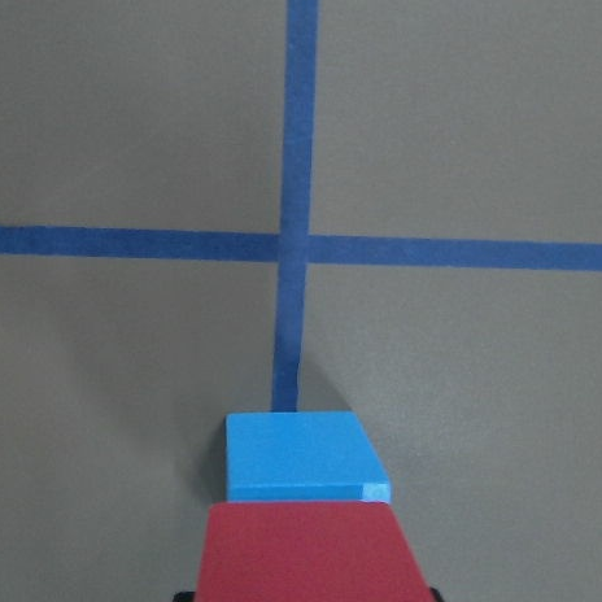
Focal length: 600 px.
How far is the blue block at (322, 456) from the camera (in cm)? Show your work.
Physical size ≈ 4.8 cm
Endpoints: (226, 456), (376, 456)
Size in pixels = 376 − 226 = 150 px
Distance = focal length × physical size ÷ size in pixels = 600 × 4.8 ÷ 150 = 19.2 cm
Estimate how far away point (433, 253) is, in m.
0.214
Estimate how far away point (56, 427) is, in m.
0.220
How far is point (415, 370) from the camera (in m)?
0.224
